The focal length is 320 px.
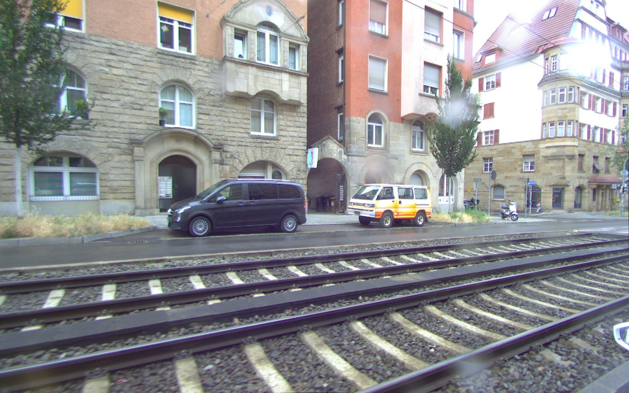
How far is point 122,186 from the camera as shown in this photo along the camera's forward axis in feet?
43.8

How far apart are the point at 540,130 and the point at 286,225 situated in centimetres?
3466

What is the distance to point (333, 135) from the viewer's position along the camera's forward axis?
20.7m

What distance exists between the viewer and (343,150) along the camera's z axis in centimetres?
1907

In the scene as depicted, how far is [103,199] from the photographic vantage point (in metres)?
13.0

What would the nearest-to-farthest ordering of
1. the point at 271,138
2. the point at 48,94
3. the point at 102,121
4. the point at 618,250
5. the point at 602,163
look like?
the point at 48,94, the point at 618,250, the point at 102,121, the point at 271,138, the point at 602,163

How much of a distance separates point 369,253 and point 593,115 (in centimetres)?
4249

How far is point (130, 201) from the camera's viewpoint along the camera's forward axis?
13.5 metres

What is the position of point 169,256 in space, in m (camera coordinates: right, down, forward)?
(-6.65, 2.49, 14.51)

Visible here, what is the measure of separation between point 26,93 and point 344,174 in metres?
14.4

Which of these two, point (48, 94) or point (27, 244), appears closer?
point (27, 244)

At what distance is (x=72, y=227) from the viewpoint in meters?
8.91

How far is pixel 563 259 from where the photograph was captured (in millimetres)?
8321

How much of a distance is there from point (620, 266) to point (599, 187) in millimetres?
40036

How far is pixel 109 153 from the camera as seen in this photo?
13096mm

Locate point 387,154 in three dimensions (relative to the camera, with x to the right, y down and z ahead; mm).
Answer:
(4552, -2779, 20824)

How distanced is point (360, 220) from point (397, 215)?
1.84 meters

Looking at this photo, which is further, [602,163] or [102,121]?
[602,163]

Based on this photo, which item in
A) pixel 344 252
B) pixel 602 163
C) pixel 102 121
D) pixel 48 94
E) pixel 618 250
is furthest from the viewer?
pixel 602 163

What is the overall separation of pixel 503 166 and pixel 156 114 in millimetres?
37773

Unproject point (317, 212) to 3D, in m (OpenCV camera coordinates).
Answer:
(0.06, 0.75, 18.61)

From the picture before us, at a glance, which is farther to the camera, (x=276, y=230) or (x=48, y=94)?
(x=276, y=230)

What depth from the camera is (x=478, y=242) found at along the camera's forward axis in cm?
1053
